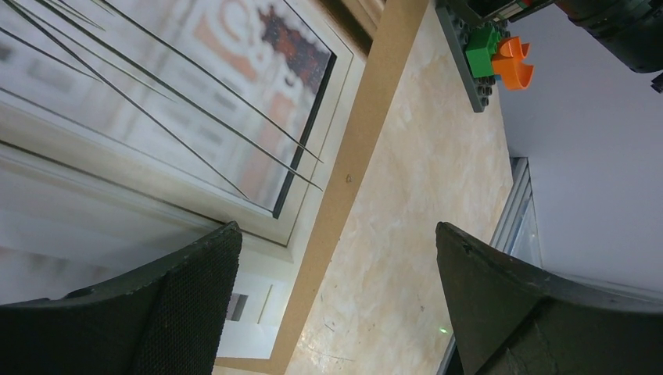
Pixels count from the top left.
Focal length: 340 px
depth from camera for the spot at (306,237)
The spot at (306,237) sits about 18.8 cm away.
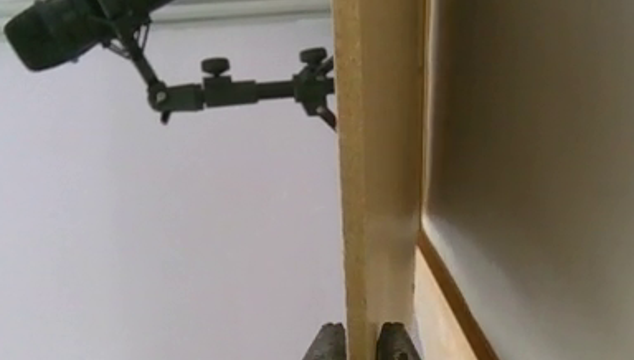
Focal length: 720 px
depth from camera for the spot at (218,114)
The spot at (218,114) sits about 79.9 cm away.
